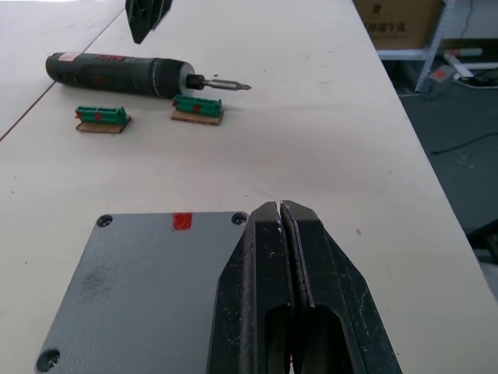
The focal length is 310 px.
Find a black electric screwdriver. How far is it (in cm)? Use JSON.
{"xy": [165, 78], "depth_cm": 29.3}
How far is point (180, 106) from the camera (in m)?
0.290
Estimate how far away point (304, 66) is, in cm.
35.8
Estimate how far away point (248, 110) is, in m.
0.302
